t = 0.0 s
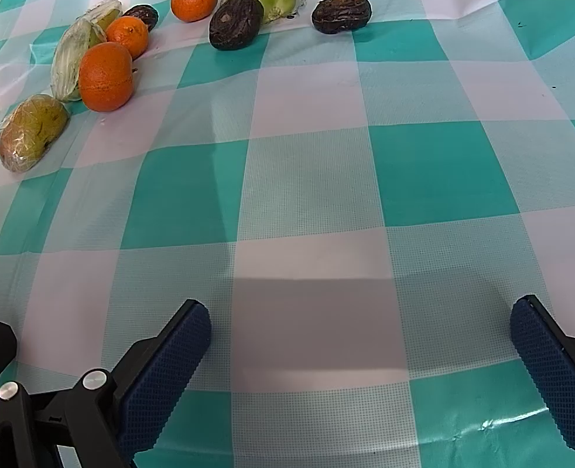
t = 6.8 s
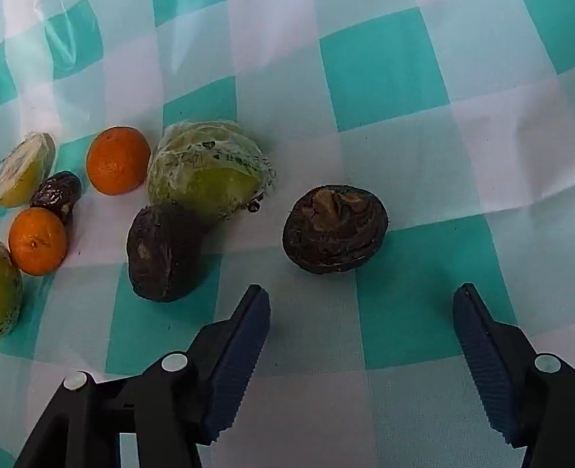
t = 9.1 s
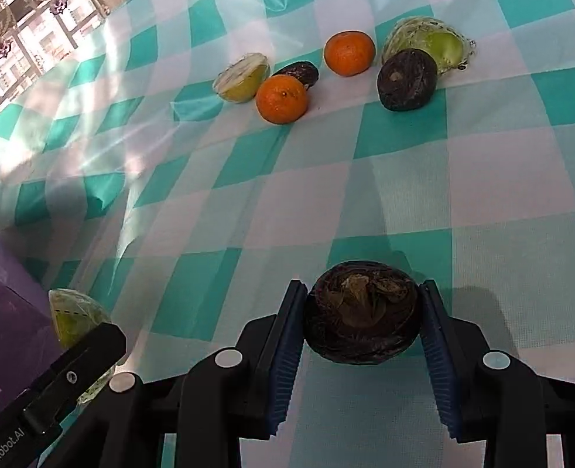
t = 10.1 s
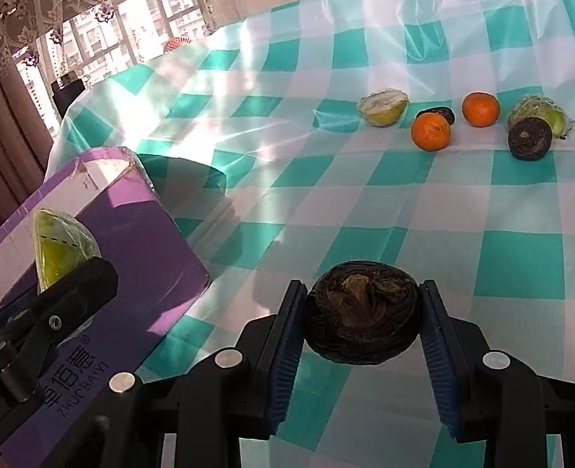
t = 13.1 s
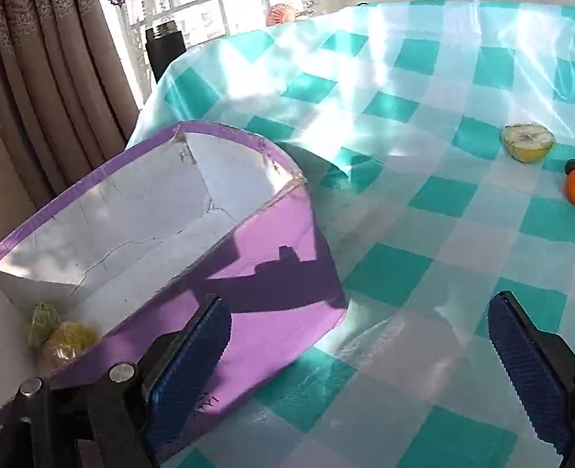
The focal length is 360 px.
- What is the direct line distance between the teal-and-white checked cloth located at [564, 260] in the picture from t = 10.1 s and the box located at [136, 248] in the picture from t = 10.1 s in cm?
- ~29.0 centimeters
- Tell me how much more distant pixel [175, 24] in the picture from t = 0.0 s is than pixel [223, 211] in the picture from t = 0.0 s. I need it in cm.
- ~12.4 centimeters
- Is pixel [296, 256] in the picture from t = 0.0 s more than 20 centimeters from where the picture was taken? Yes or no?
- no
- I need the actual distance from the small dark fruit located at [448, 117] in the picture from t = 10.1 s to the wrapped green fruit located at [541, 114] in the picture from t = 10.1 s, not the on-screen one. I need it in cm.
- ~10.2 centimeters
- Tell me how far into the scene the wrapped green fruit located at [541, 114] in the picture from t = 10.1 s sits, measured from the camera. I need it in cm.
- ~25.4 centimeters
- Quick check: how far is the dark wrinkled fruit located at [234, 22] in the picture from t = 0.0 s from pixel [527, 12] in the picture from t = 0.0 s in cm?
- ~19.9 centimeters
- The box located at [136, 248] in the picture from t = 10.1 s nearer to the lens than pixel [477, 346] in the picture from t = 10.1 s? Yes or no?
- no
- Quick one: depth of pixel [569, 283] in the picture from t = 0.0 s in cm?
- ~10.4 centimeters
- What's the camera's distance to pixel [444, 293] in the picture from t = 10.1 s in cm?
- ~20.5 centimeters
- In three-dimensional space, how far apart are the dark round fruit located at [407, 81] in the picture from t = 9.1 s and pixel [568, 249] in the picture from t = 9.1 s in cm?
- ~13.6 centimeters
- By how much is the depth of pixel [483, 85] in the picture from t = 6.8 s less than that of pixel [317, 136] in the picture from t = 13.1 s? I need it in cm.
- 25.8 centimeters
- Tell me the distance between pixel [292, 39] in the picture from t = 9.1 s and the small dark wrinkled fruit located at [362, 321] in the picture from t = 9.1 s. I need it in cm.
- ~32.8 centimeters
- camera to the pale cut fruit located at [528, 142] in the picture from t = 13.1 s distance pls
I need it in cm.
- ~31.7 centimeters
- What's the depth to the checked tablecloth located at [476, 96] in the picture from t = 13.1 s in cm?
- ~39.5 centimeters
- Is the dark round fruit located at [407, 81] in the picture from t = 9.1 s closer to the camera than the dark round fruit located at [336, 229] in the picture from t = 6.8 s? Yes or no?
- no
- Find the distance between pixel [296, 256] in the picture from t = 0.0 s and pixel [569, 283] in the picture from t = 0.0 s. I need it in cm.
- ~10.5 centimeters
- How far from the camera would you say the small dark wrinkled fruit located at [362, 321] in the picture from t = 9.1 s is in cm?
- ~10.2 centimeters
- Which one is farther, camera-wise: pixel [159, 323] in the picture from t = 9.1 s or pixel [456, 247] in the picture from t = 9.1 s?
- pixel [159, 323] in the picture from t = 9.1 s
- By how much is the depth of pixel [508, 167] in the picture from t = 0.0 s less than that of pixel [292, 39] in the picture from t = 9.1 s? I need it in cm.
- 20.4 centimeters
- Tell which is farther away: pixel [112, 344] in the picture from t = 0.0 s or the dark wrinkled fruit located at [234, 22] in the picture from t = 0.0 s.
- the dark wrinkled fruit located at [234, 22] in the picture from t = 0.0 s
